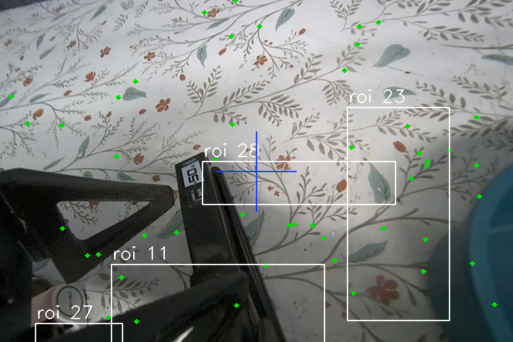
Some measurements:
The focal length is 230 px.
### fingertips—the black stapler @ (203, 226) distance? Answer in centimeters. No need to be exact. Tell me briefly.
Around 6 cm to the black stapler @ (203, 226).

